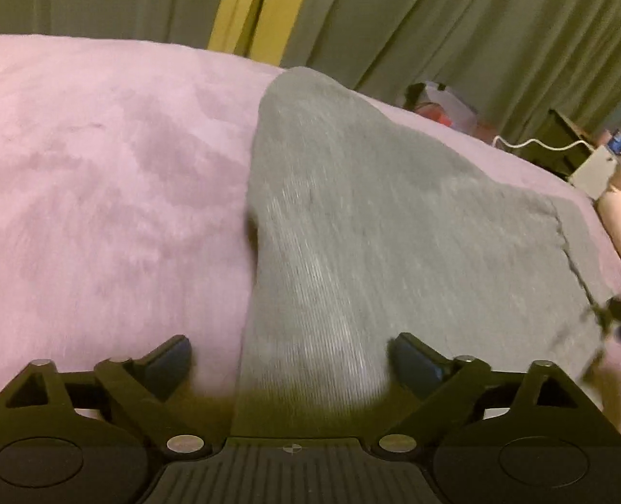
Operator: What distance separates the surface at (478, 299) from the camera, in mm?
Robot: 203 millimetres
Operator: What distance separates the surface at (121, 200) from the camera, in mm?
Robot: 217 millimetres
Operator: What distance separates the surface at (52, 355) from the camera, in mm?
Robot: 149 millimetres
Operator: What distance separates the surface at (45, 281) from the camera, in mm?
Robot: 167 millimetres
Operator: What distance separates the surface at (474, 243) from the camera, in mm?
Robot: 228 millimetres
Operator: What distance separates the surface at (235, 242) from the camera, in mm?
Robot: 224 millimetres
